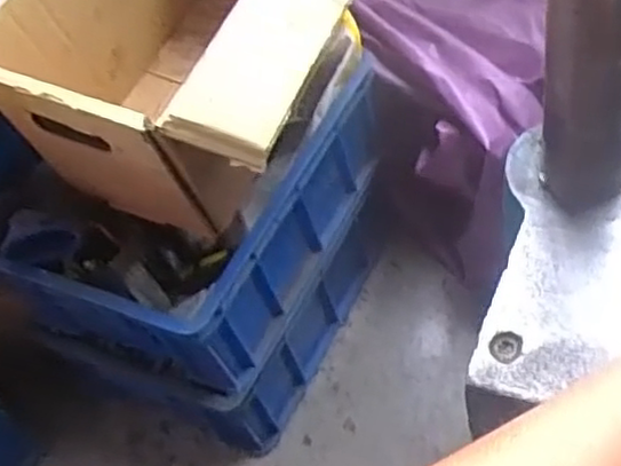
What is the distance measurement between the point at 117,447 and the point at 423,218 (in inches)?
19.10

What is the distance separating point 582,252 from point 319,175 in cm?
40.5

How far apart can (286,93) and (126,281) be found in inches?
13.08

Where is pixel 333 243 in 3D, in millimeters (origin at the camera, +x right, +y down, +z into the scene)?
(32, 12, 937)

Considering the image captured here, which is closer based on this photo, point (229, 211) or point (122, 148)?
point (122, 148)

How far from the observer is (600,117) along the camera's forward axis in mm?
461

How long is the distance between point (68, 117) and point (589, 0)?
452mm

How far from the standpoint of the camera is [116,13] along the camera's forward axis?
0.84 metres

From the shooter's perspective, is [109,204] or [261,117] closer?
[261,117]

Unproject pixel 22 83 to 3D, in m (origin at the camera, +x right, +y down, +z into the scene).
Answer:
(-0.228, -0.122, 0.677)

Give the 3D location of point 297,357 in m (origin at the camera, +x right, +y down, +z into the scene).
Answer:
(-0.010, 0.152, 0.950)

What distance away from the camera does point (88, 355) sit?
3.360ft

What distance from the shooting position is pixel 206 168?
0.72 meters

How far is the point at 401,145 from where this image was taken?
104.0cm

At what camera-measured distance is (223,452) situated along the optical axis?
3.041ft

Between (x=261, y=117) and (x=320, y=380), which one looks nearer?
(x=261, y=117)

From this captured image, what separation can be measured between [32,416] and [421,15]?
0.69m

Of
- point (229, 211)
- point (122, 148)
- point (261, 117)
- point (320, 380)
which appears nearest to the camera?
point (261, 117)

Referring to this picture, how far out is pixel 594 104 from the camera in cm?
45.4

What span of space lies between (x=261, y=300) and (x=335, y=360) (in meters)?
0.20

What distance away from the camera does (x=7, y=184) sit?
0.86 meters

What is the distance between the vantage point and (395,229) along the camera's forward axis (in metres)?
1.06

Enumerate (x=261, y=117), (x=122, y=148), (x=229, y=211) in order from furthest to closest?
1. (x=229, y=211)
2. (x=122, y=148)
3. (x=261, y=117)
